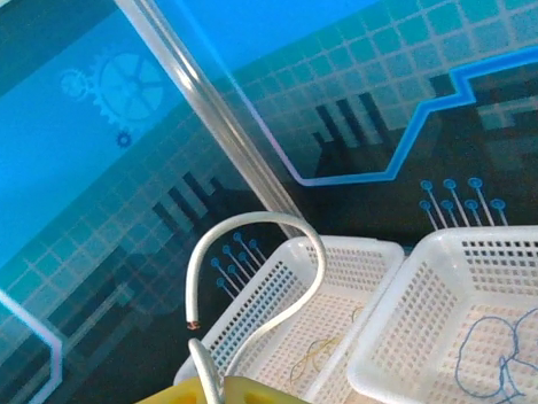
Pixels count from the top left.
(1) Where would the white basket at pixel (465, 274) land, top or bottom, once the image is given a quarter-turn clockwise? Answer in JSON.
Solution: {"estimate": "bottom"}
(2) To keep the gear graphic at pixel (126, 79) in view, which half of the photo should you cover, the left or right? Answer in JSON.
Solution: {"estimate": "right"}
